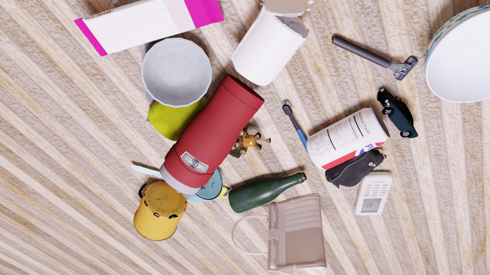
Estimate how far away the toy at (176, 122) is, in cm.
61.6
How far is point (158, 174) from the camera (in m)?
0.759
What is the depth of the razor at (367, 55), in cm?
54.3
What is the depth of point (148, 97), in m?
0.588
